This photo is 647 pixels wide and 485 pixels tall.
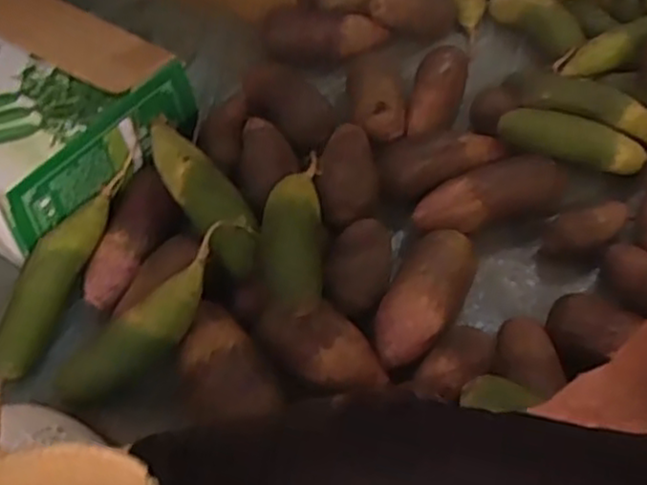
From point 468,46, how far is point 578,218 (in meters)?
0.372

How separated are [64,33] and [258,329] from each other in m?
0.435

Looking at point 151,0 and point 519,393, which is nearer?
point 519,393

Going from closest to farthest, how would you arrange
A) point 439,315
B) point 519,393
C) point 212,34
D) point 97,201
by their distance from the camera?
1. point 519,393
2. point 439,315
3. point 97,201
4. point 212,34

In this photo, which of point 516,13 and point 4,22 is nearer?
point 4,22

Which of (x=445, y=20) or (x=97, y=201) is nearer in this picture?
(x=97, y=201)

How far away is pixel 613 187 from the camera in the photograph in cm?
89.2

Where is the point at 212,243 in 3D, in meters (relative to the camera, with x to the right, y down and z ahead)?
(-0.110, 0.001, 0.719)

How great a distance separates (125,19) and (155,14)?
1.91 inches

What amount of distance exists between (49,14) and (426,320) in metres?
0.570

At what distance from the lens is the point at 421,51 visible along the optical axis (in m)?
0.996

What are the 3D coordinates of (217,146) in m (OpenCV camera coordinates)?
(-0.123, -0.112, 0.846)

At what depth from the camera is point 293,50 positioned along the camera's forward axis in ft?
3.357

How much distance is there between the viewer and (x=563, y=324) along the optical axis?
723mm

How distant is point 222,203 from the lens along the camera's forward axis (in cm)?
75.5

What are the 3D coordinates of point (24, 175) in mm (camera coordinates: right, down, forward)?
(-294, -66, 719)

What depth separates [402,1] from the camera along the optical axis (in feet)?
3.248

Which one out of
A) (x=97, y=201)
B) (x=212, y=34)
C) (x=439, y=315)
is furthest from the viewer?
(x=212, y=34)

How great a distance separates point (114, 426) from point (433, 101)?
1.785 ft

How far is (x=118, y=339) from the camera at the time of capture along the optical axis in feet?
2.220

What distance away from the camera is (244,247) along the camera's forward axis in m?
0.723

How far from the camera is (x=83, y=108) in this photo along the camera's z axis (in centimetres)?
77.2

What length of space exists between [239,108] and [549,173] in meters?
0.404
